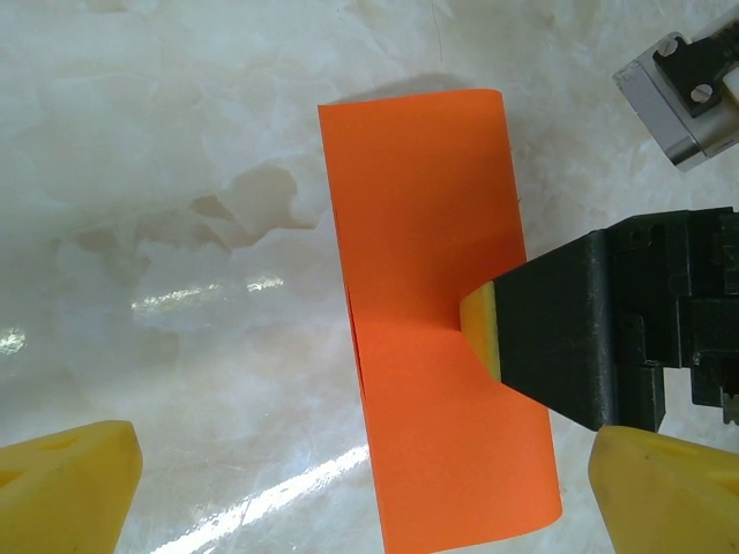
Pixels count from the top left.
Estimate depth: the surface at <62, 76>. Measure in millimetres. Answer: Approximately 134 mm.
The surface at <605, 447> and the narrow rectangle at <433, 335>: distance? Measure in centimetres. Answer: roughly 11.1 cm
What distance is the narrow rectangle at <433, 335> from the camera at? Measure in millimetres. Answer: About 198 mm from the camera.
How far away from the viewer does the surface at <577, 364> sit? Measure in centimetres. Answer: The surface at <577, 364> sits about 12.7 cm away.
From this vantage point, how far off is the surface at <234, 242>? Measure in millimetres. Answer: 160 mm.
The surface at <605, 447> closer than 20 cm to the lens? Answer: Yes.
